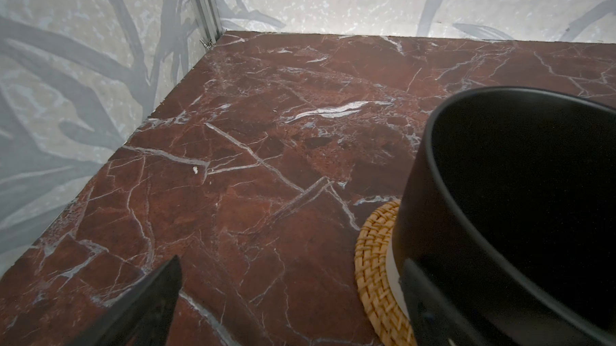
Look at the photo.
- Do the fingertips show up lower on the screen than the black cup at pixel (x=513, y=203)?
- Yep.
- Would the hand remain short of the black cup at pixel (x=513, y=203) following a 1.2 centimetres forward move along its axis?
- yep
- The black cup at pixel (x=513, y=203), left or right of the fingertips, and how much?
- Roughly 11.5 centimetres right for the black cup at pixel (x=513, y=203).
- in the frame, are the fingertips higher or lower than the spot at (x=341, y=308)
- The fingertips are higher in the frame.
